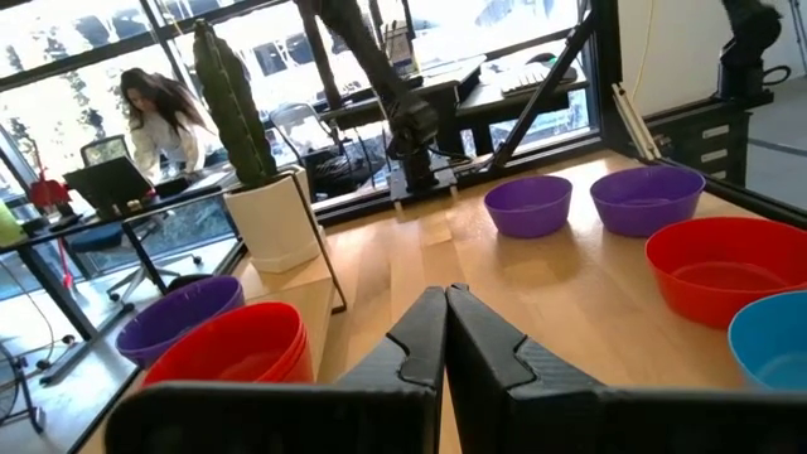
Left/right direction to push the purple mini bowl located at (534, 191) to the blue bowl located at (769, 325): right.
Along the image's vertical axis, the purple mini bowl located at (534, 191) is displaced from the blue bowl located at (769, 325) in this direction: up.
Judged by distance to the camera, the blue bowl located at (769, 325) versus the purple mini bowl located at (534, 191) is closer.
